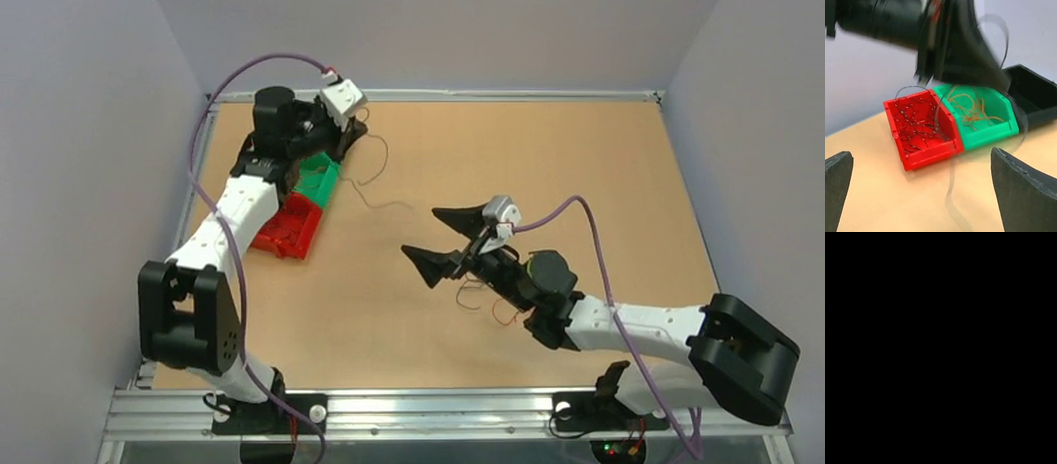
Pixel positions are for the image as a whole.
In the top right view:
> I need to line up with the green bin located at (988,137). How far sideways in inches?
4.8 inches right
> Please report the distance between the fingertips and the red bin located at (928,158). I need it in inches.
12.7 inches
